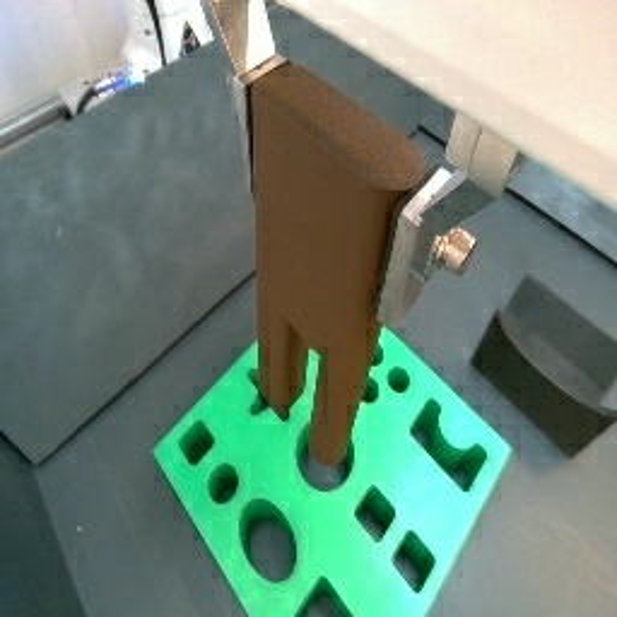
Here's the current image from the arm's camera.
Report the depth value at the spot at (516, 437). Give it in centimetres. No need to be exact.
approximately 39 centimetres

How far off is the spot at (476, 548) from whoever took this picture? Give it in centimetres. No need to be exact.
approximately 35 centimetres

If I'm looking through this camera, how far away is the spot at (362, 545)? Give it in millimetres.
approximately 307 millimetres

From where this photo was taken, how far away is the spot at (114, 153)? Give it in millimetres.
approximately 407 millimetres

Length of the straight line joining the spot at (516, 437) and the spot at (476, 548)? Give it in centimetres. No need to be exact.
approximately 10 centimetres

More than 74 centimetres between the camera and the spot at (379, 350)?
nope

